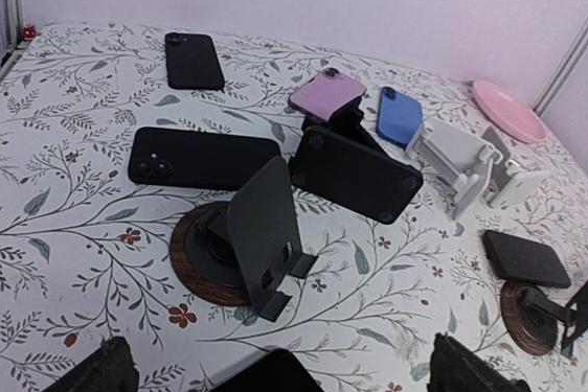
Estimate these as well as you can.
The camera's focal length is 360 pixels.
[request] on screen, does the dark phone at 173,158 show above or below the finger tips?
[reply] above
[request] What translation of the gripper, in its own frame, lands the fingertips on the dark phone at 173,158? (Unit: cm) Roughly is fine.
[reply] 10 centimetres left, then 3 centimetres down, then 23 centimetres forward
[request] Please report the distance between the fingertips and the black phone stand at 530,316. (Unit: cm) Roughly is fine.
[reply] 33 centimetres
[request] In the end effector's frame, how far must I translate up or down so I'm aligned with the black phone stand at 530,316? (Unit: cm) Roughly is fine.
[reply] 16 centimetres down
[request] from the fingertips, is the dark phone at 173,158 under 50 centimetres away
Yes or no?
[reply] yes
